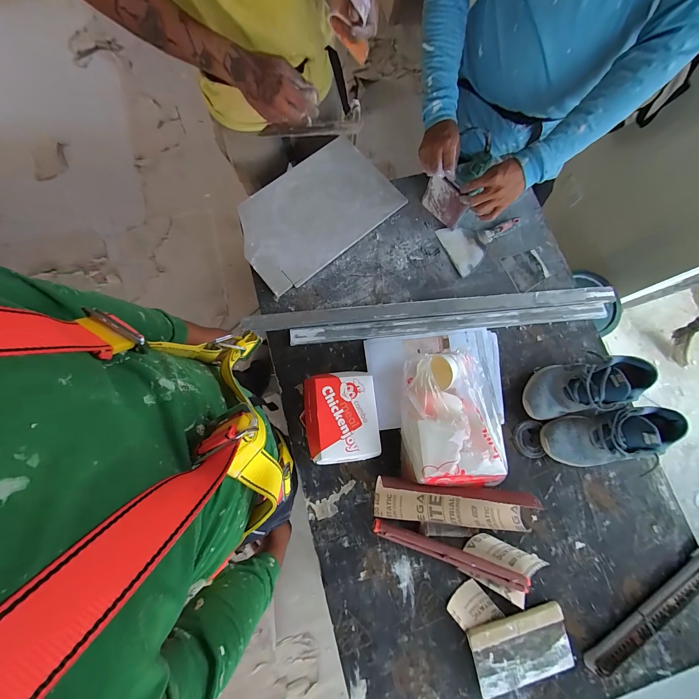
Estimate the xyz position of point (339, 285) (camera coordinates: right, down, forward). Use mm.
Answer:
(-25, -158, 732)

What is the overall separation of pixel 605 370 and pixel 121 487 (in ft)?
2.56

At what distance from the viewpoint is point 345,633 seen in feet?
1.89

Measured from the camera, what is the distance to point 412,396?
0.54 m

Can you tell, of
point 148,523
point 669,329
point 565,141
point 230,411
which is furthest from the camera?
point 669,329

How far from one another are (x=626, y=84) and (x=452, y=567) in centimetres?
94.2

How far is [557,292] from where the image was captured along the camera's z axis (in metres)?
0.72

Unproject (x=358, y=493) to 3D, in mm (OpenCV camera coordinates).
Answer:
(19, 306, 633)

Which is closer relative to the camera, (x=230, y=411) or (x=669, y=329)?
(x=230, y=411)

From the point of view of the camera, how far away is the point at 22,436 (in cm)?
19.0

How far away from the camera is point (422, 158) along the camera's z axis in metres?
0.65

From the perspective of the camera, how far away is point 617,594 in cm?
60.5

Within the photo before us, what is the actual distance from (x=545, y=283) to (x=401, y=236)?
1.244 ft

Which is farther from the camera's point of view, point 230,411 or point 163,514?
point 230,411

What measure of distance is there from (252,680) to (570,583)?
129.2 centimetres

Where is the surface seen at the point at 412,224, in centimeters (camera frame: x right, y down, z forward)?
(16.2, -32.2, 76.5)

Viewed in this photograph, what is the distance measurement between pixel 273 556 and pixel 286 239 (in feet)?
2.24

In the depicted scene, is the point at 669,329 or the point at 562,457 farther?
the point at 669,329

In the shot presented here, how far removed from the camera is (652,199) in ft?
3.82

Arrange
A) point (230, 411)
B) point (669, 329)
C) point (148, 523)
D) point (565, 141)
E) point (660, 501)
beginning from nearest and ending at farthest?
point (148, 523)
point (230, 411)
point (565, 141)
point (660, 501)
point (669, 329)

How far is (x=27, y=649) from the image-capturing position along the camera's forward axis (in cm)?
13.9

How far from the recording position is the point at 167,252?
1.56 meters

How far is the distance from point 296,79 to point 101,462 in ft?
2.29
